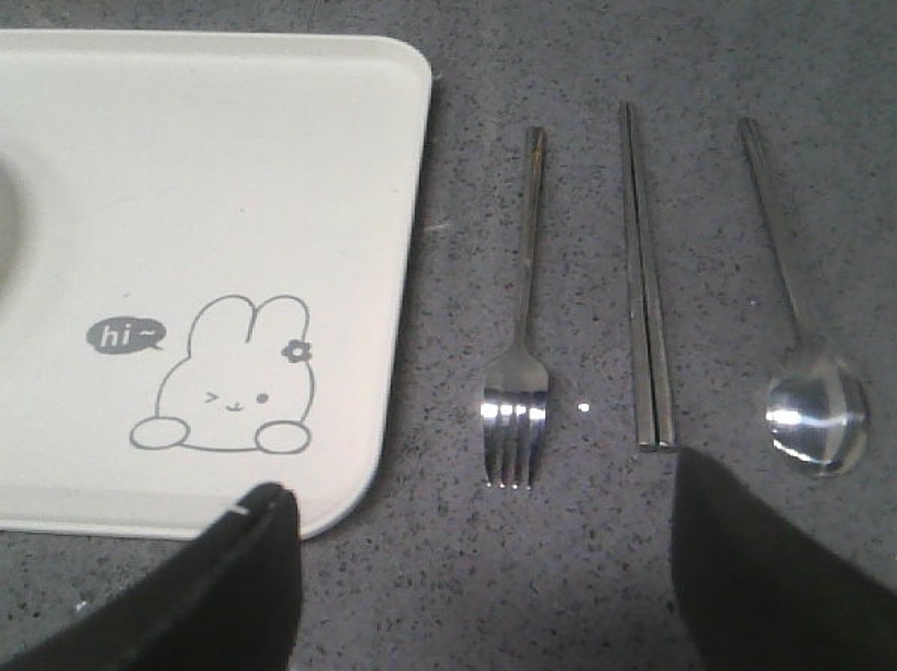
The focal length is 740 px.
### In the robot's wrist image, does the tool tip move up or down to aim at the tray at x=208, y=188? Return JSON.
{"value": "up"}

### Align with the tray: left or right? Return JSON.
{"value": "left"}

### I need the distance between the fingertips and the fork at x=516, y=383. [cm] Return JSON.
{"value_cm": 16.7}

### From the tips of the fingers, how far forward along the approach axis is the tray? [cm] Return JSON.
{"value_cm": 24.9}

